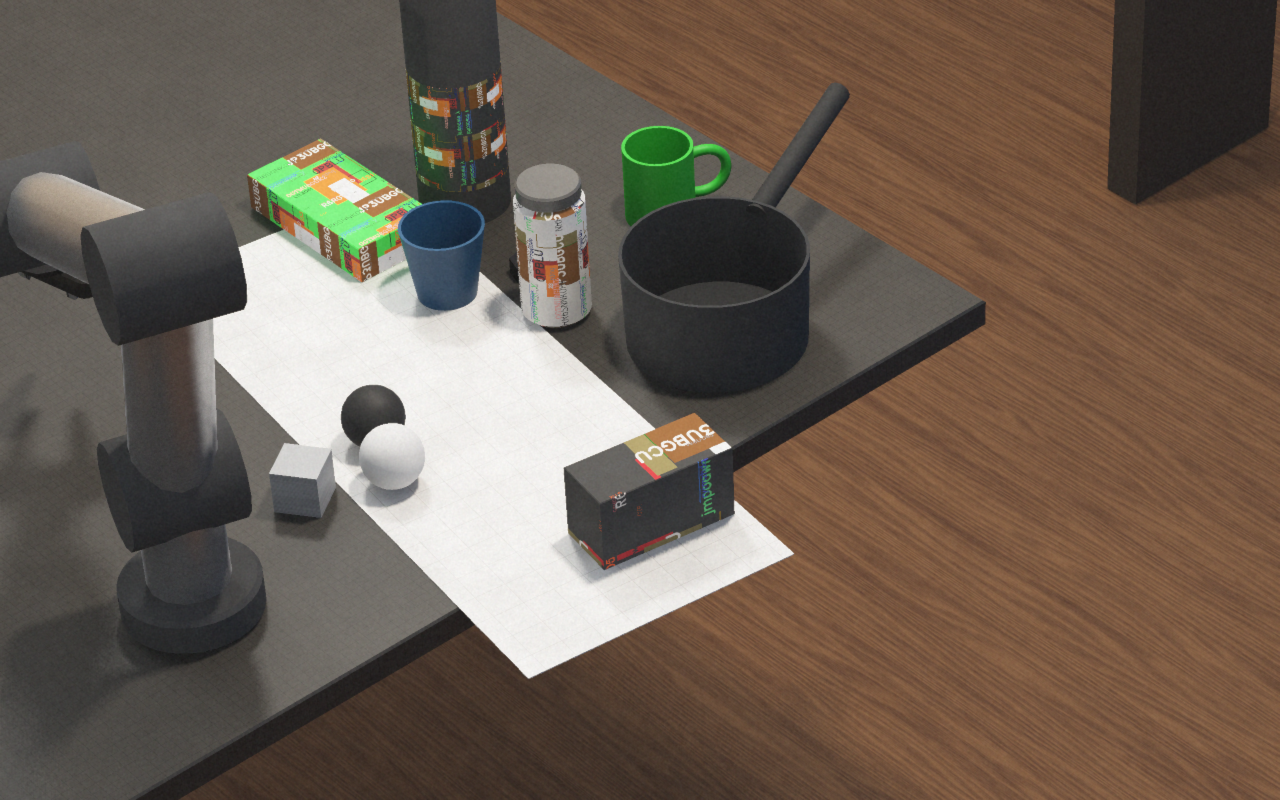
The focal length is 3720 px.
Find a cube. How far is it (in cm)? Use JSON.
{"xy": [302, 480], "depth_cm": 315.0}
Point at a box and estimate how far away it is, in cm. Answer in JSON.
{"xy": [649, 491], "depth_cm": 307.7}
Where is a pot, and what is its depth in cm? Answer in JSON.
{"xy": [723, 279], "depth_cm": 340.8}
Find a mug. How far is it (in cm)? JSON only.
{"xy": [664, 169], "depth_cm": 343.5}
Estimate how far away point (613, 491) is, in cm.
306.5
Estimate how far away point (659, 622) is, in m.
4.197
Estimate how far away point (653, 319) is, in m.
3.259
